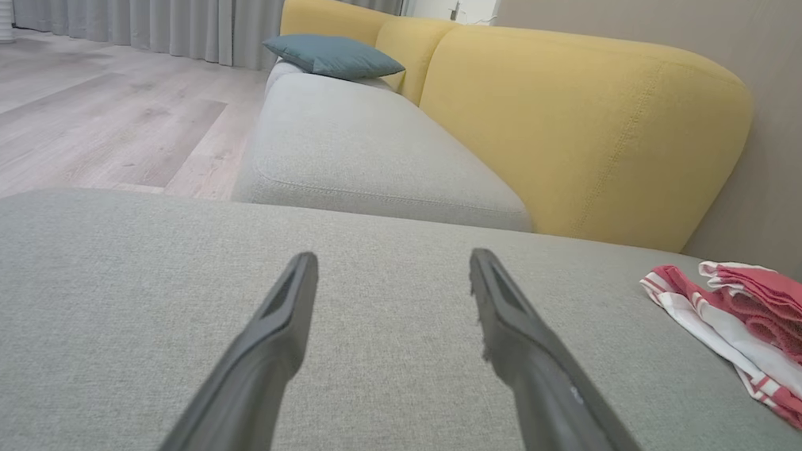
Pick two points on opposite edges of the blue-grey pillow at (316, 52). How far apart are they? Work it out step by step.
Actual span ~ 65.6 cm
Opposite edges: (263, 43), (404, 69)
Span in pixels = sqrt((404 - 263)**2 + (69 - 43)**2) = 143 px
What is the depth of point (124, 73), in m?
2.350
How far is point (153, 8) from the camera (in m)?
3.076
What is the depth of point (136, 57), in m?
2.864
